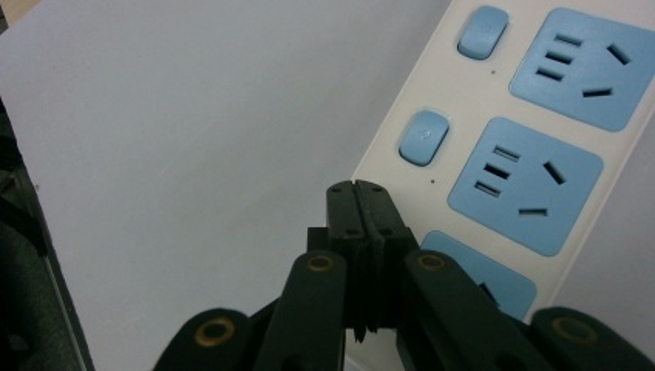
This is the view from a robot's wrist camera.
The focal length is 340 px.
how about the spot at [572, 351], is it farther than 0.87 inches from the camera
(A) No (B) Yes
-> (B) Yes
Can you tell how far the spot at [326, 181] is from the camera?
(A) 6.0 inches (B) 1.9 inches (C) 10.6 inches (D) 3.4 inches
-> (A) 6.0 inches
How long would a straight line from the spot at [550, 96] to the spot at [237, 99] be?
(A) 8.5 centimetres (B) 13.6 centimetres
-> (B) 13.6 centimetres
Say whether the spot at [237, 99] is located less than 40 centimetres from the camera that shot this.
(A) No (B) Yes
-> (B) Yes
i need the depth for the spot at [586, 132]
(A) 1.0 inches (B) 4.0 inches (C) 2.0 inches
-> (B) 4.0 inches
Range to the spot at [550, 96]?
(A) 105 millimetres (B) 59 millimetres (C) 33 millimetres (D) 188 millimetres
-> (A) 105 millimetres
